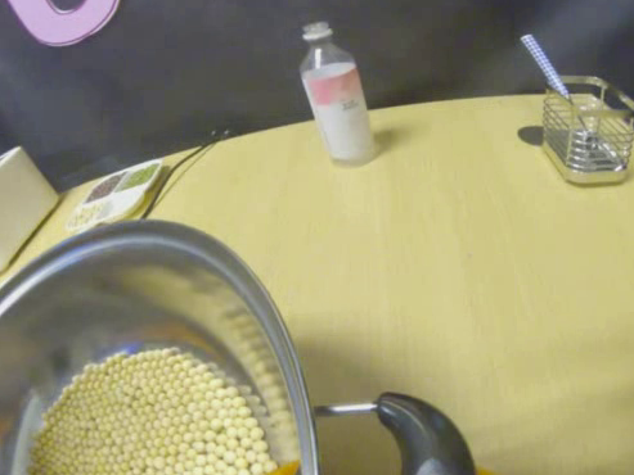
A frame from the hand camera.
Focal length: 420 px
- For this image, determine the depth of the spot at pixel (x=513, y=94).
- 54.0 centimeters
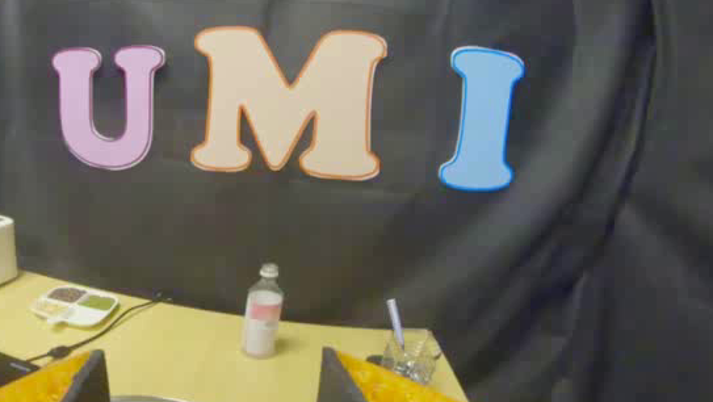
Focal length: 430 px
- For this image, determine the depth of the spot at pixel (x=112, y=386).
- 50.2 centimeters
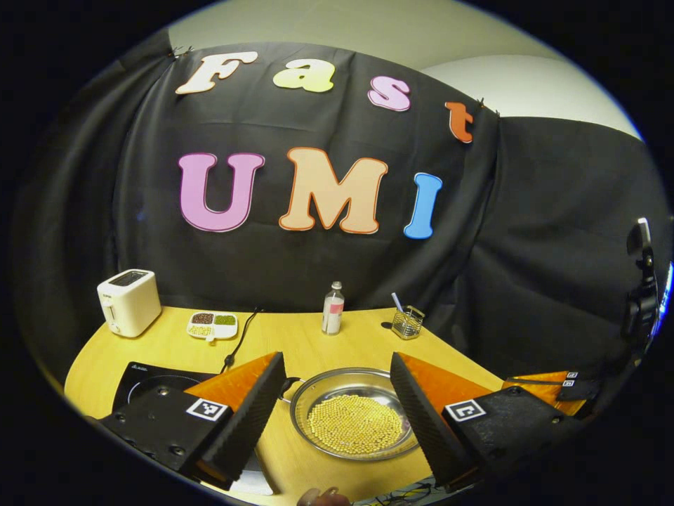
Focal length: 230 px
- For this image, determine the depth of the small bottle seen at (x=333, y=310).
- 66.5 centimeters
